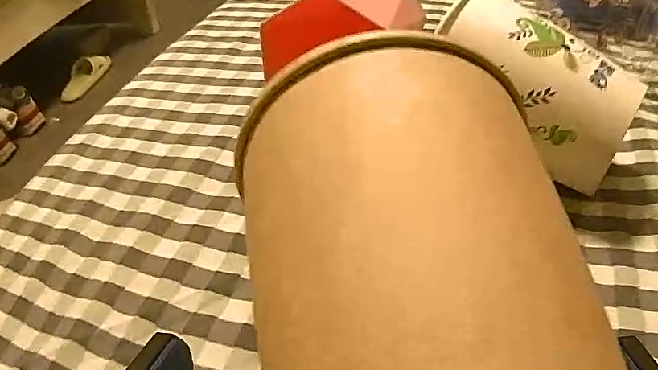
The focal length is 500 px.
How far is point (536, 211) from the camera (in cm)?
9.2
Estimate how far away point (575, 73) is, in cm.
17.0
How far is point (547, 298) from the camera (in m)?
0.077
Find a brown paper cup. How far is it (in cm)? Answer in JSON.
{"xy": [413, 244], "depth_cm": 8.1}
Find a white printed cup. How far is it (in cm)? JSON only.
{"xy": [554, 95], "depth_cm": 17.1}
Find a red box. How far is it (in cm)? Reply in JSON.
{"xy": [341, 22], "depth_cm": 19.7}
